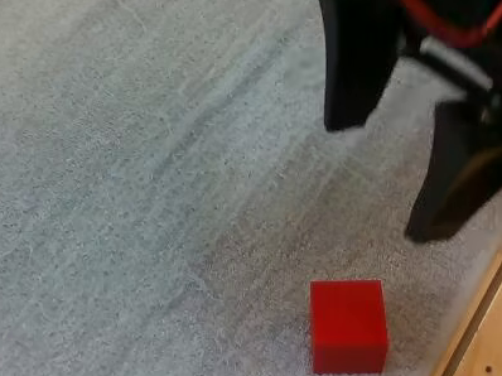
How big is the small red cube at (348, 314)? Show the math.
Physical size: about 5.2 cm
Edge pixels: (348, 282), (350, 373)
Size in pixels = sqrt((350 - 348)^2 + (373 - 282)^2) = 91 px
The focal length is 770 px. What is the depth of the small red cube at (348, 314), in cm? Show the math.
Depth = focal length * physical size / size in pixels = 770 * 5.2 / 91 = 44.0 cm
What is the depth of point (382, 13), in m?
0.316
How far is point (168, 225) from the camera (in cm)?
51.0
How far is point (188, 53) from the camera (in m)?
0.599
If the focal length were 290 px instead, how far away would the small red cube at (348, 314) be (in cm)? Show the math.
Depth = focal length * physical size / size in pixels = 290 * 5.2 / 91 = 16.6 cm
